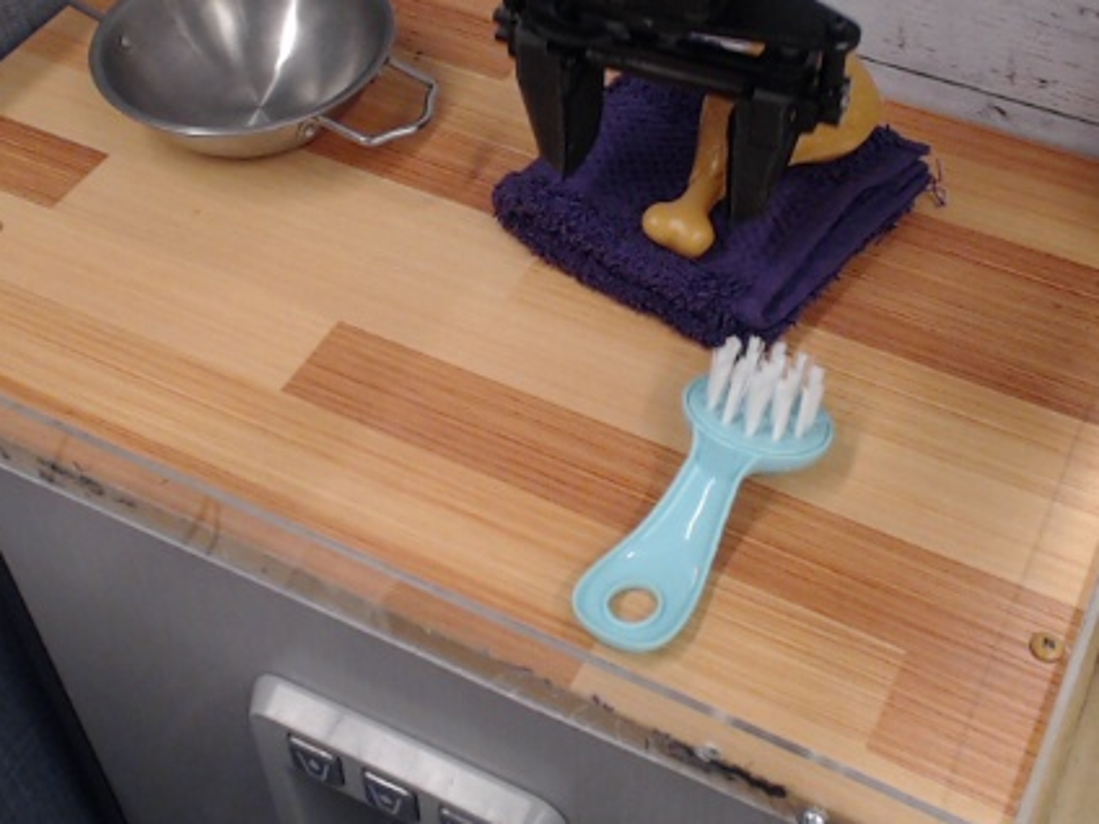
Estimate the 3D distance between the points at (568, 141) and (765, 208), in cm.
6.1
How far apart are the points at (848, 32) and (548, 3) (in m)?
0.08
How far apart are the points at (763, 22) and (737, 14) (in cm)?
0.7
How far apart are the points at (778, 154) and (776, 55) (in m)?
0.03
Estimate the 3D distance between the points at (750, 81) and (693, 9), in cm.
2.9
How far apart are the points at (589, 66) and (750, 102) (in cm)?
6.1
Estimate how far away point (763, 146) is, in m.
0.42
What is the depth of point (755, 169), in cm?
42.9
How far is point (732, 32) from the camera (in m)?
0.40
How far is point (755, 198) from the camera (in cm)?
43.7
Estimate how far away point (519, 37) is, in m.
0.43
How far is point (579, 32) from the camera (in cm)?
43.3
